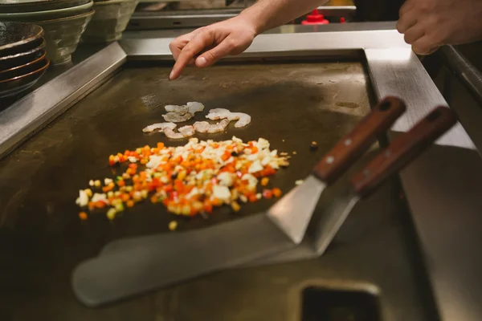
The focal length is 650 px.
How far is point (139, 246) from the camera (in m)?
0.636
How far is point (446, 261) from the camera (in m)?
0.609
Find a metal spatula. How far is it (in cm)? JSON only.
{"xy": [342, 199], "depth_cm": 64.4}
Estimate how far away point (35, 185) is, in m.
0.754
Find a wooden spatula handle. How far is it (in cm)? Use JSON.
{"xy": [404, 149], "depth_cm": 63.1}
